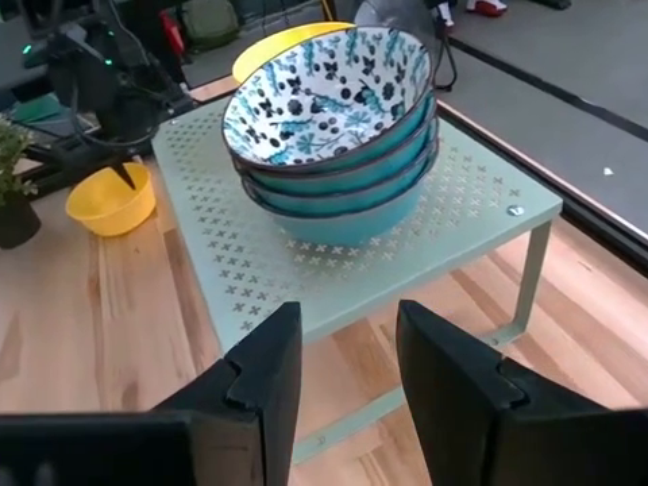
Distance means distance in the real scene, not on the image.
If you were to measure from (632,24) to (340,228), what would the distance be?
315.2cm

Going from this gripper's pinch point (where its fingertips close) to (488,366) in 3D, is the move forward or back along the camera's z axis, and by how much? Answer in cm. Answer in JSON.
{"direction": "back", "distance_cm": 3.9}

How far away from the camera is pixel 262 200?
242mm

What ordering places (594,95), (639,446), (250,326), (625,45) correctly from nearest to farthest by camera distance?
1. (639,446)
2. (250,326)
3. (594,95)
4. (625,45)

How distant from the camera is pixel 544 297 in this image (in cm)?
40.8

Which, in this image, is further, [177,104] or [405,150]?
[177,104]

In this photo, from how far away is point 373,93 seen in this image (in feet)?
0.911

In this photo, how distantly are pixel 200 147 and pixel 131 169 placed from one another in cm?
26.4

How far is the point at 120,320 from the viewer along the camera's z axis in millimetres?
485

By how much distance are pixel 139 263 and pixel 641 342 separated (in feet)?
1.735

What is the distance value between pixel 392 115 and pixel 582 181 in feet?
5.954

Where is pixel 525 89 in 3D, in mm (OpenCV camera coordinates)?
(1050, -799, 2294)

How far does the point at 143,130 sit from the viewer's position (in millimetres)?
518

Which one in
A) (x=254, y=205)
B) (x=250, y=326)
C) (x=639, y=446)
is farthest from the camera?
(x=254, y=205)

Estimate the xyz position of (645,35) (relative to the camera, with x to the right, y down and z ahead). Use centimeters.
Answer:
(176.9, -114.1, 243.1)

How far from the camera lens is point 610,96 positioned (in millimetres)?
2120

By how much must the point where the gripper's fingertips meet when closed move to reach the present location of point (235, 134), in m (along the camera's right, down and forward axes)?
(-0.057, -0.080, 0.135)

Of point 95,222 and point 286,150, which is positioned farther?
point 95,222

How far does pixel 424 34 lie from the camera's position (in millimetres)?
2199

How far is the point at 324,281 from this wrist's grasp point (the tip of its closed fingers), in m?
0.160

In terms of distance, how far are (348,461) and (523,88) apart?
7.963ft

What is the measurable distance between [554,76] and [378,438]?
2531 mm

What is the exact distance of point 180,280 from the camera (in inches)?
20.12

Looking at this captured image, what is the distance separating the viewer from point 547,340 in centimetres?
37.8

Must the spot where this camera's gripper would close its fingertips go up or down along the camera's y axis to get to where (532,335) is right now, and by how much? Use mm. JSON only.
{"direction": "down", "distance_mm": 62}

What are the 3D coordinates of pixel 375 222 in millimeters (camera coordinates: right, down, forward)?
(28, -12, 243)

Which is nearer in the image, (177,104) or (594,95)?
(177,104)
